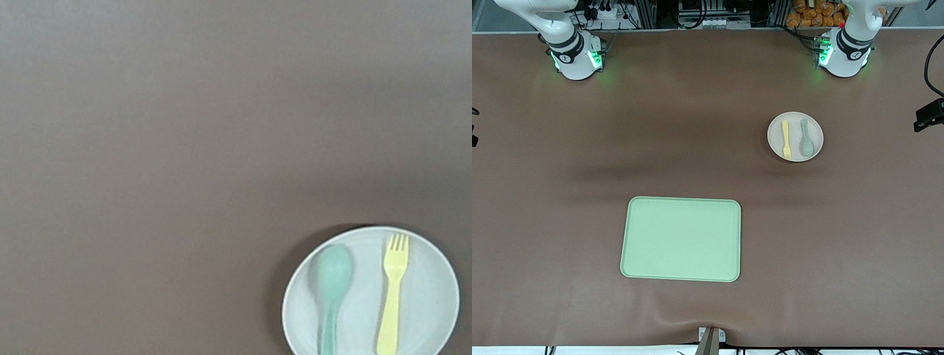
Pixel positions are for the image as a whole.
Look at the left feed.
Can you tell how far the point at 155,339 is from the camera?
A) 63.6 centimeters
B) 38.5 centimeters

A) 63.6 centimeters

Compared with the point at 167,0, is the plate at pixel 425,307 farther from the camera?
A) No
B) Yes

B) Yes

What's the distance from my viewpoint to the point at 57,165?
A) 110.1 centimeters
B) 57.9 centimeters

B) 57.9 centimeters

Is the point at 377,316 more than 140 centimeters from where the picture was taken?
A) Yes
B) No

B) No

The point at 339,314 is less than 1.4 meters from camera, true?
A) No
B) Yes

B) Yes

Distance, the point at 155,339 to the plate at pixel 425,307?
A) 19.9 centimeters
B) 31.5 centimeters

B) 31.5 centimeters

